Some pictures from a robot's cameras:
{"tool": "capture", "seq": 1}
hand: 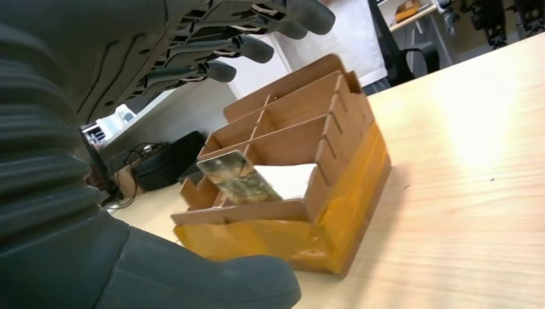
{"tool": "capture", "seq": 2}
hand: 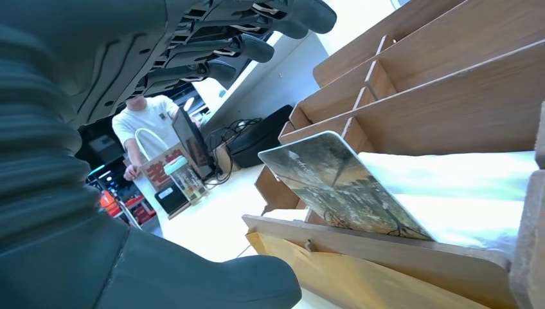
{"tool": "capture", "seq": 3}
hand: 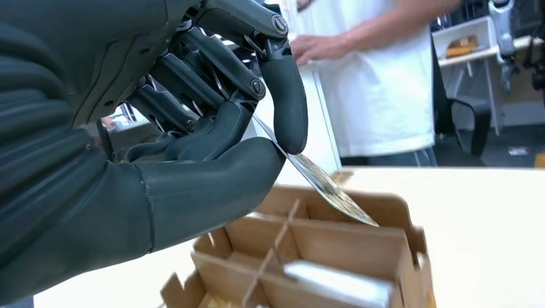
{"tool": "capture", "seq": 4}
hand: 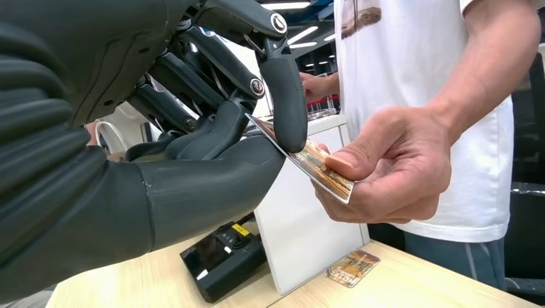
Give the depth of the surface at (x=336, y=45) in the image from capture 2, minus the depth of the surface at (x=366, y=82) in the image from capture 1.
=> -256 mm
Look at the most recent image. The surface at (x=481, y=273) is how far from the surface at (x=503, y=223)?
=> 88 mm
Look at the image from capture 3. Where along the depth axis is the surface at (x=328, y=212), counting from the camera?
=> 223 mm
